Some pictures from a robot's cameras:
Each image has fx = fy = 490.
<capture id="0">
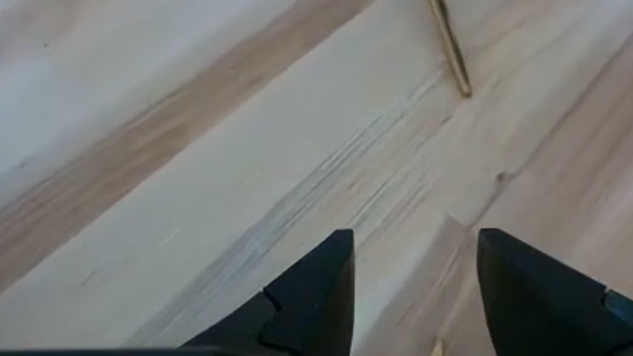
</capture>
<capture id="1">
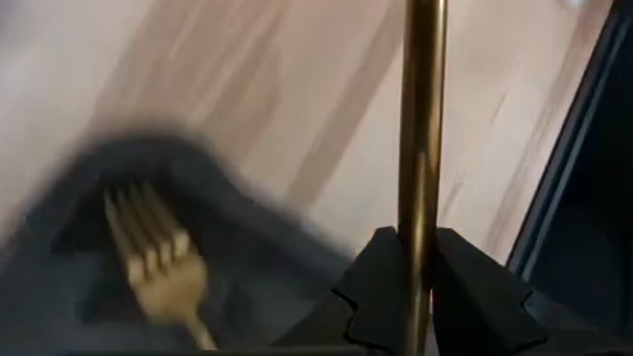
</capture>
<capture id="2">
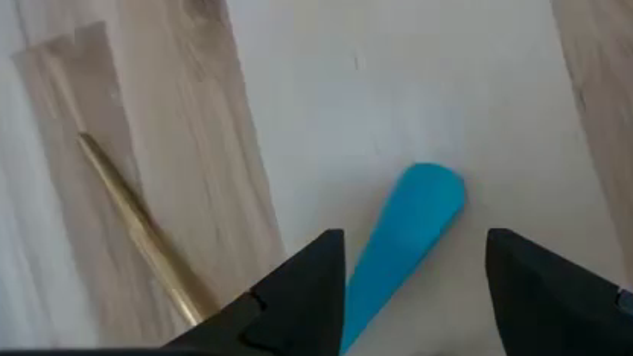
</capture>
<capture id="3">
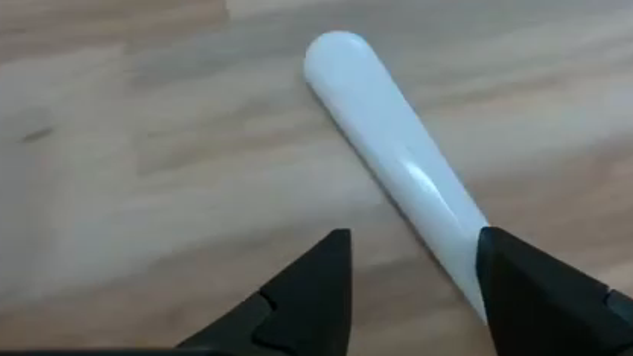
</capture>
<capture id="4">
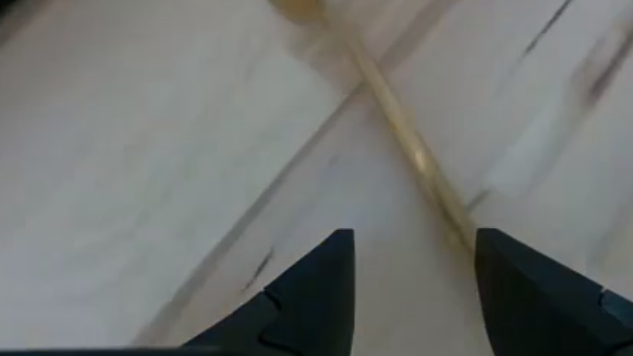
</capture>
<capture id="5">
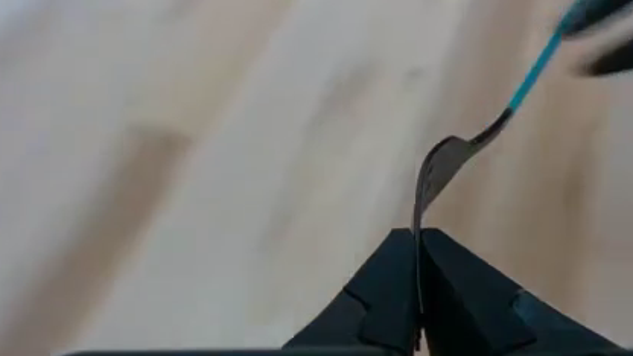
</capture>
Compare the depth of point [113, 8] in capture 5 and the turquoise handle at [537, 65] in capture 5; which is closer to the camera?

That's the turquoise handle at [537, 65] in capture 5.

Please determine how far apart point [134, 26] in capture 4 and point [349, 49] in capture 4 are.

approx 0.062 m

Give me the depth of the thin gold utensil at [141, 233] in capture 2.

Around 0.161 m.

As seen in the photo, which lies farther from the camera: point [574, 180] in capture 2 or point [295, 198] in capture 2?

Point [295, 198] in capture 2 is the farther one.

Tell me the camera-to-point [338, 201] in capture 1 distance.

Estimated at 0.246 m.

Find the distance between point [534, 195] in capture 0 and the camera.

About 0.162 m from the camera.

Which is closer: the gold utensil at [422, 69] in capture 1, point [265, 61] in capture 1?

That's the gold utensil at [422, 69] in capture 1.

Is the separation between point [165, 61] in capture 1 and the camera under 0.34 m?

yep

